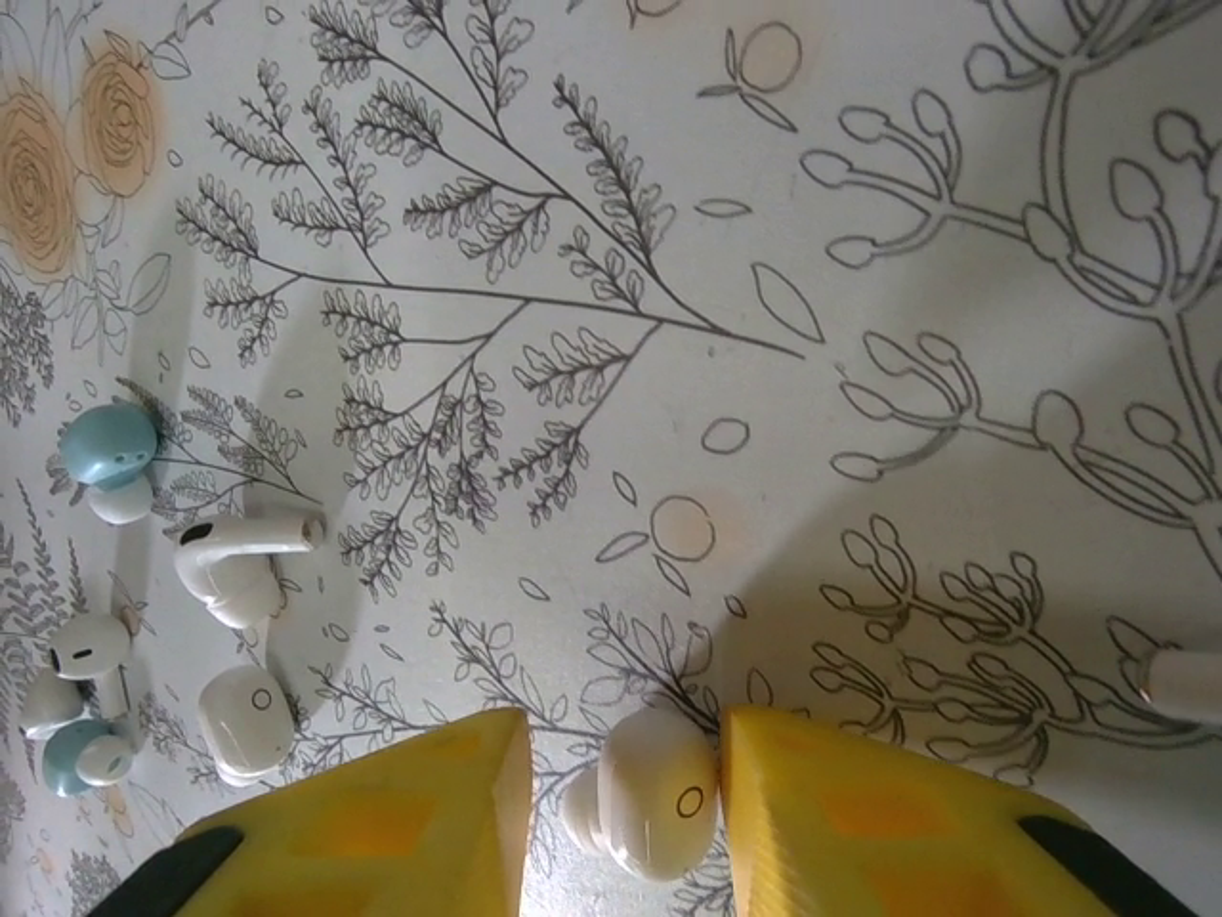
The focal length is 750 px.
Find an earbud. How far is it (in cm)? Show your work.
Location: (659, 822)
Edges: (609, 855), (704, 736)
Span in pixels = √((704 - 609)² + (855 - 736)²) = 152 px
True span ≈ 1.9 cm
Depth = focal length · true span / span in pixels = 750 · 1.9 / 152 = 9.4 cm
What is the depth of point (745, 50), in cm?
8.0
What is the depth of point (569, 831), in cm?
11.1
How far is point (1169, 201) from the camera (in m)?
0.064
